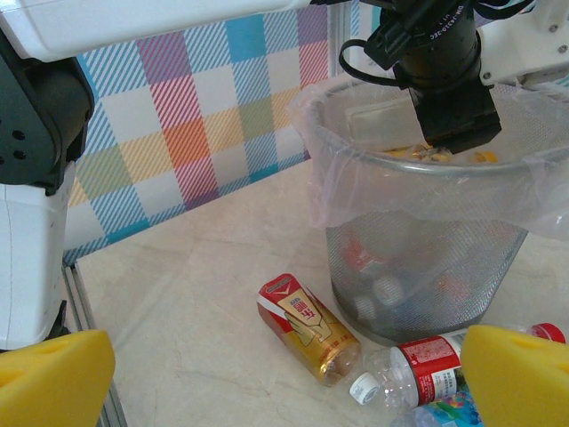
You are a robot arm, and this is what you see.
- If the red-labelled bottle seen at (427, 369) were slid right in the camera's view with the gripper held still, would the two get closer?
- No
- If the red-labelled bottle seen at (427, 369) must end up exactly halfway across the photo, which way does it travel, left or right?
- Left
